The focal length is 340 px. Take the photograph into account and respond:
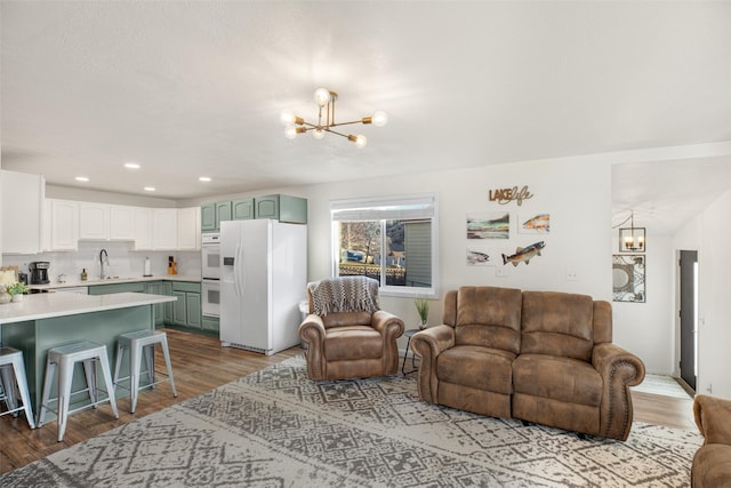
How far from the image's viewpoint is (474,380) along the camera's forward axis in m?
2.83

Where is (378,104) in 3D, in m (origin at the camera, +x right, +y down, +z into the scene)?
(0.09, -0.93, 2.31)

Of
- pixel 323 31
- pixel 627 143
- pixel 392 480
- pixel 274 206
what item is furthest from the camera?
pixel 274 206

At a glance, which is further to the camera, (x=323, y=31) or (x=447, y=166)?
(x=447, y=166)

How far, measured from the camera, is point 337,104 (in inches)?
90.7

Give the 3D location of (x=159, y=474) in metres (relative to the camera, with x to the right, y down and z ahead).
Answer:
(-1.27, 1.42, 2.12)

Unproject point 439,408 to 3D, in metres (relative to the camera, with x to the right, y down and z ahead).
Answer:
(0.64, 1.43, 3.00)

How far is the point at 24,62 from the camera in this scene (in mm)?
1755

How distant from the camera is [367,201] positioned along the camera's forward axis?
15.5 ft

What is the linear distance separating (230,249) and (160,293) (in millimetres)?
2127

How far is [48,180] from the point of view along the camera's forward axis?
480cm

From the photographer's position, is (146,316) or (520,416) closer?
(520,416)

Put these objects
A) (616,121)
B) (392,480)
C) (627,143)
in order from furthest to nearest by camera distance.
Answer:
(627,143), (616,121), (392,480)

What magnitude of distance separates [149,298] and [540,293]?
375cm

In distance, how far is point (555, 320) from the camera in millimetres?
3137

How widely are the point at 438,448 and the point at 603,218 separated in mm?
2760

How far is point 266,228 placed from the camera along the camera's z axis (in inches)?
180

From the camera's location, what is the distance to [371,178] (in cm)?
472

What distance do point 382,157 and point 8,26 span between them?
2.76 m

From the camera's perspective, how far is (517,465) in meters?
2.22

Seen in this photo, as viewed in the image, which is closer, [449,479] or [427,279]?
[449,479]

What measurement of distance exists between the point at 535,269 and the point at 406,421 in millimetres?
2159

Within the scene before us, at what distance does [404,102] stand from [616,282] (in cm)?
629
